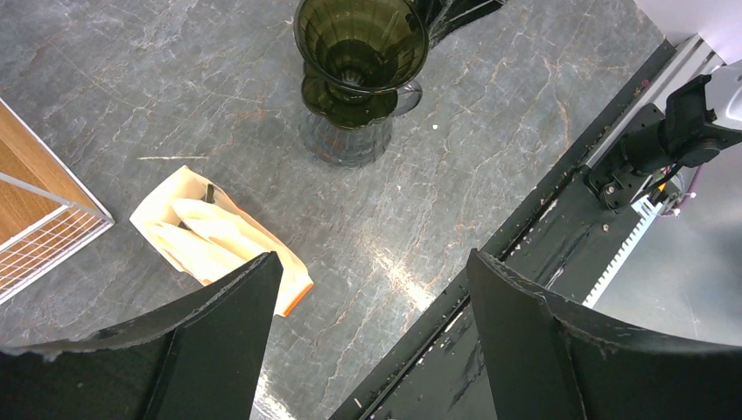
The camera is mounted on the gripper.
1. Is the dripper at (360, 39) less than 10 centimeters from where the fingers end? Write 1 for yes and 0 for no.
0
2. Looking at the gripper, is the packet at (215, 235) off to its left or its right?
left
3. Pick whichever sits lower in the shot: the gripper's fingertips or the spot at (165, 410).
the spot at (165, 410)
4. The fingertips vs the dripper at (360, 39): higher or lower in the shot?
lower
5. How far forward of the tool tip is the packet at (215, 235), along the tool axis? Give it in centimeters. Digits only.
9.1
